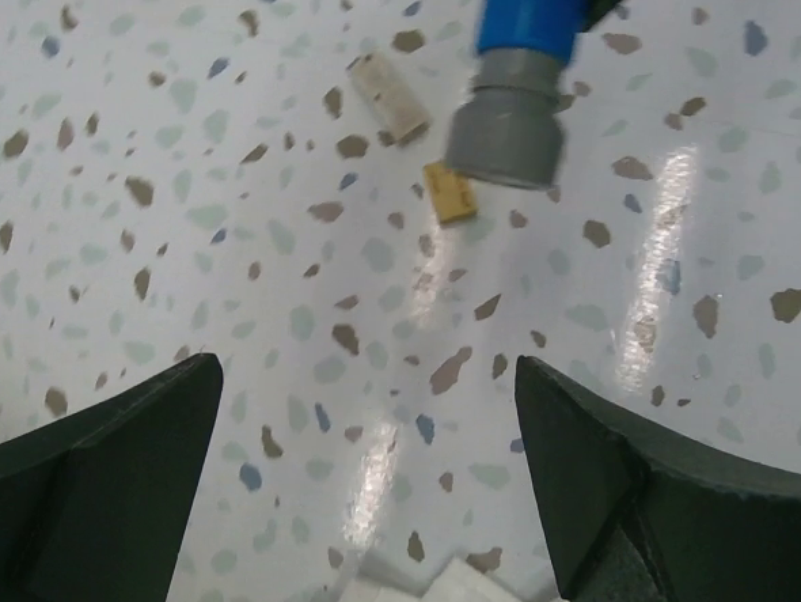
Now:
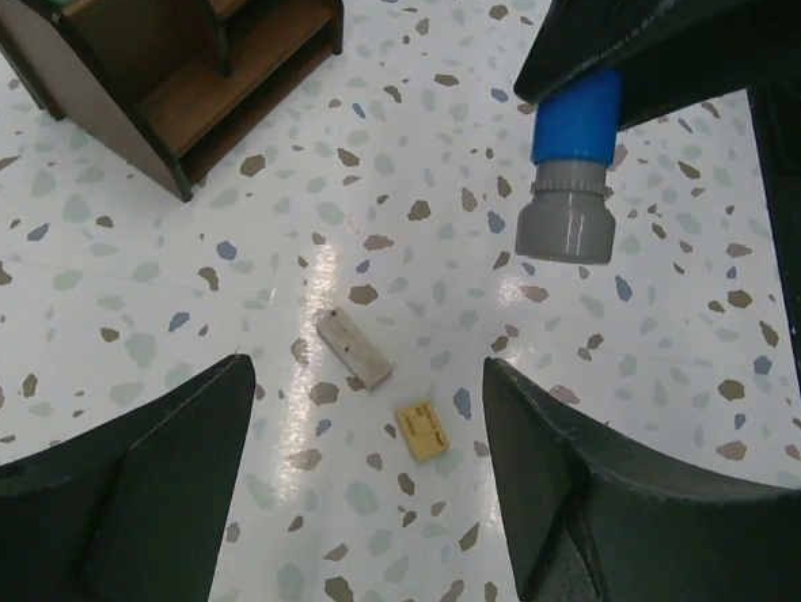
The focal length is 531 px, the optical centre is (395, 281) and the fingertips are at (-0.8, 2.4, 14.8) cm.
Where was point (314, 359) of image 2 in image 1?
[345, 108]
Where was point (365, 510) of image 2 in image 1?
[381, 267]
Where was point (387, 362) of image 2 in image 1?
[420, 113]
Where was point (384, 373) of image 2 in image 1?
[415, 125]
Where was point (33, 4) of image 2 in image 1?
out of view
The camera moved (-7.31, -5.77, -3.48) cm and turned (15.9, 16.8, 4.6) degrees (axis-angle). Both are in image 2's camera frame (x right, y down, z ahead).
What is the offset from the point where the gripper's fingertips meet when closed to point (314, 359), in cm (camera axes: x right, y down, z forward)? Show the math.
Match in image 1: (345, 108)
Lens distortion: small
With the camera's turn undone = (345, 108) rotated by (-15.9, -16.8, -4.6) degrees = (176, 266)
Shift in x = 176 - 314 = -138 px
Pixels from centre = 176 - 395 = -219 px
Depth = (focal length * move right - pixels from centre * move ahead) / shift = (531 * (-7.31) - (-219) * (-3.48)) / (-138) = (-3881.61 - 762.12) / (-138) = -4643.73 / (-138) = 33.7 cm
Right of the camera = (x - centre x) * depth / focal length = (314 - 395) * 33.7 / 531 = -5.1 cm
Down from the camera = (y - centre y) * depth / focal length = (359 - 281) * 33.7 / 531 = 5.0 cm
Offset = (right, down, depth) - fingertips = (-5.1, 5.0, 33.7) - (-0.8, 2.4, 14.8) = (-4.3, 2.6, 18.9) cm
Between the fingers? no
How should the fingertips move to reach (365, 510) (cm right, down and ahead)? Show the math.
Match in image 1: (381, 267)
Lens distortion: small
With the camera's turn undone = (381, 267) rotated by (-15.9, -16.8, -4.6) degrees = (220, 430)
Shift in x = 220 - 365 = -145 px
Pixels from centre = 220 - 395 = -175 px
Depth = (focal length * move right - pixels from centre * move ahead) / shift = (531 * (-7.31) - (-175) * (-3.48)) / (-145) = (-3881.61 - 609) / (-145) = -4490.61 / (-145) = 31.0 cm
Right of the camera = (x - centre x) * depth / focal length = (365 - 395) * 31.0 / 531 = -1.8 cm
Down from the camera = (y - centre y) * depth / focal length = (510 - 281) * 31.0 / 531 = 13.4 cm
Offset = (right, down, depth) - fingertips = (-1.8, 13.4, 31.0) - (-0.8, 2.4, 14.8) = (-1.0, 11.0, 16.2) cm
Between the fingers? no
